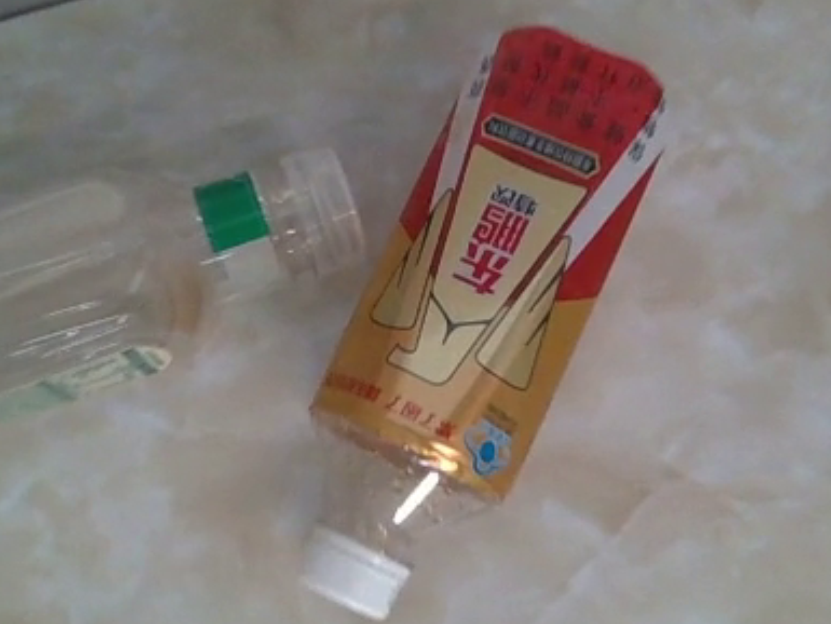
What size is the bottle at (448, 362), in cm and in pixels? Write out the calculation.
True span: about 18.0 cm
Edges: (341, 602), (591, 47)
Span in the image = sqrt((591 - 341)^2 + (602 - 47)^2) = 609 px
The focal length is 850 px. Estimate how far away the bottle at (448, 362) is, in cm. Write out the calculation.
Depth = focal length * true span / span in the image = 850 * 18.0 / 609 = 25.1 cm
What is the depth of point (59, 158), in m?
0.321
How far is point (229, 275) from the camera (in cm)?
26.7
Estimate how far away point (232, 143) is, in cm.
32.2
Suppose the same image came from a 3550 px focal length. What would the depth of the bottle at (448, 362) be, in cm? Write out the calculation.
Depth = focal length * true span / span in the image = 3550 * 18.0 / 609 = 104.9 cm
